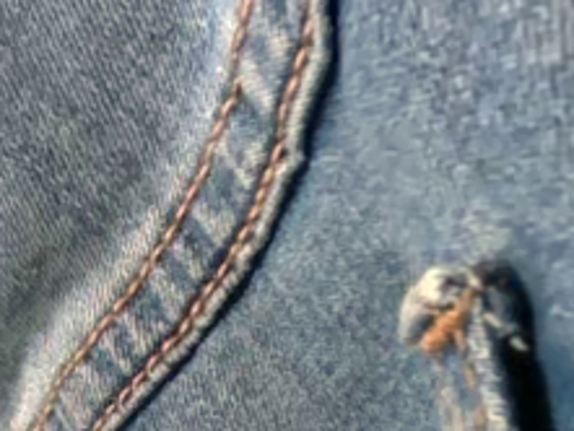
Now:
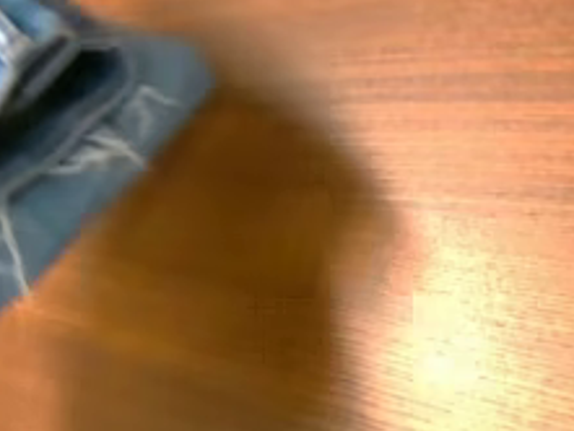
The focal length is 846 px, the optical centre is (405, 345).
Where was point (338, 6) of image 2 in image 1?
out of view
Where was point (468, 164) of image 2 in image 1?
out of view
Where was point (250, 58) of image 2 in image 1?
out of view
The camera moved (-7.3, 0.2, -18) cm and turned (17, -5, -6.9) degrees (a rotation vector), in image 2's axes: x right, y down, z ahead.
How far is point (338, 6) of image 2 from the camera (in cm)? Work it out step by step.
Same point in image 1: out of view, so can't triangulate
Depth ≈ 41.6 cm
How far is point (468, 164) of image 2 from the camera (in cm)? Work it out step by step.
Same point in image 1: out of view, so can't triangulate
Depth ≈ 35.3 cm
